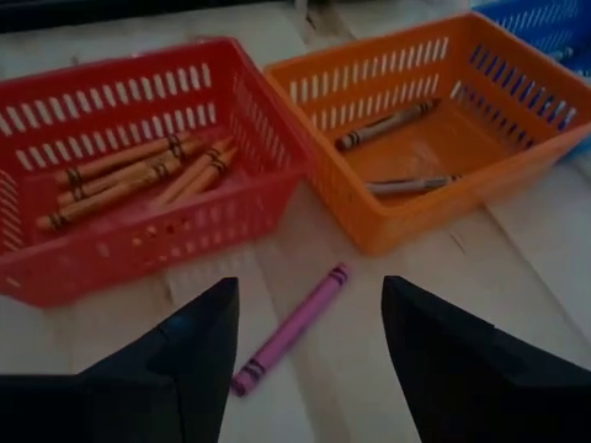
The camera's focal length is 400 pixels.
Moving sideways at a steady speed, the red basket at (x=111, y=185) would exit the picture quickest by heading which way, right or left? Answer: left
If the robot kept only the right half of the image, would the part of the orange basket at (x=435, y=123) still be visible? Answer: yes
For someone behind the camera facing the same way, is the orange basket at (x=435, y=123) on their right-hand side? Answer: yes
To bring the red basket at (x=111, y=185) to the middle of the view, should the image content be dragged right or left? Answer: right
